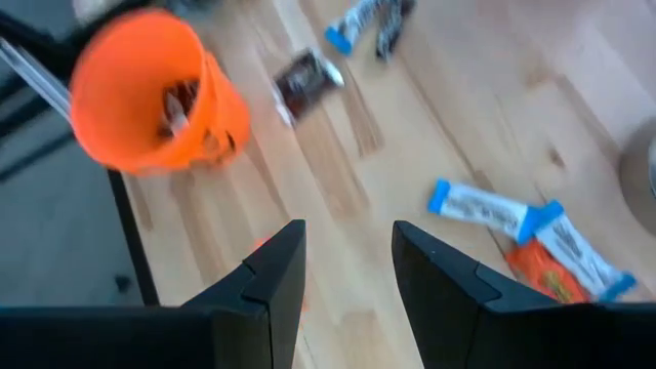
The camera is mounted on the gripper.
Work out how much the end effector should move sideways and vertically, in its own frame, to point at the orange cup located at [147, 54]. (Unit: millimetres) Go 197 millimetres left and 59 millimetres up.
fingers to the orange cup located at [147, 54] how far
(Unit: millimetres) Something like 340 millimetres.
